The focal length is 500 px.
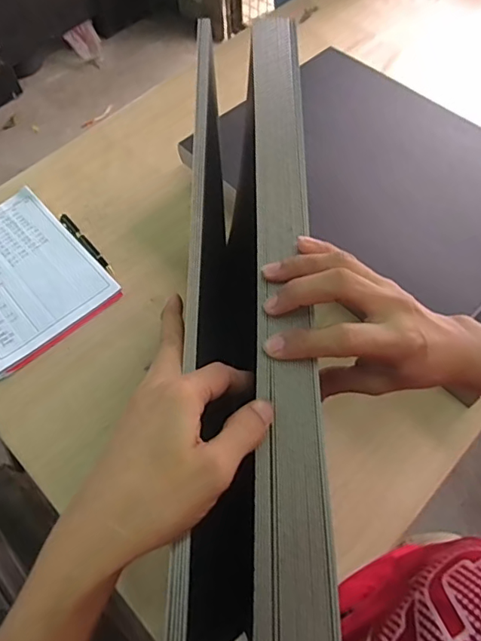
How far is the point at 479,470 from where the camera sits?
1.66 meters

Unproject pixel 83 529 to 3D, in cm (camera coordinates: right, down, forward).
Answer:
(-6.9, 9.1, 21.8)

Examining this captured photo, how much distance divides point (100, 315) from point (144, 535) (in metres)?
0.58

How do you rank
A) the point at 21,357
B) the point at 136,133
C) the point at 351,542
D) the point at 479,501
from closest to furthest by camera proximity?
the point at 351,542 → the point at 21,357 → the point at 136,133 → the point at 479,501

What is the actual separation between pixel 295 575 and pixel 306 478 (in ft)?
0.15

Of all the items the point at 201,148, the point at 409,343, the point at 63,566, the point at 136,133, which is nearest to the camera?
the point at 63,566

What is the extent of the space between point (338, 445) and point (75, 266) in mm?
488

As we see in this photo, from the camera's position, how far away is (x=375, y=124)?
2.714 feet

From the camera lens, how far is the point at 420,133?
32.73 inches

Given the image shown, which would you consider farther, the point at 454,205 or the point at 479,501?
the point at 479,501

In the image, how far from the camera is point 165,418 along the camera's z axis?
0.24m

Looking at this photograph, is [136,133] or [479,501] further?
[479,501]

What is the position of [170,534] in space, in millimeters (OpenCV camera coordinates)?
(-31, 95, 224)

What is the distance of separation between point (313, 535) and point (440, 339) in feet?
0.49

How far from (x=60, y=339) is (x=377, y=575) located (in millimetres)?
521

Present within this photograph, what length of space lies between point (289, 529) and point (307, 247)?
16.9 centimetres

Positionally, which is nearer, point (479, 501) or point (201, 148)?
point (201, 148)

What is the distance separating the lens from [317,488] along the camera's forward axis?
0.862 feet

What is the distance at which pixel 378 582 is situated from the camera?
0.51m

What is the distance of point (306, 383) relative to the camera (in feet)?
0.94

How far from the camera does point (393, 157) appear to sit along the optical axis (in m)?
0.79

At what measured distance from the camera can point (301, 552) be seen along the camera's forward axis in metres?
0.25

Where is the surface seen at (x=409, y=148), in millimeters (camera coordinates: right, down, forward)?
(273, -280, 810)
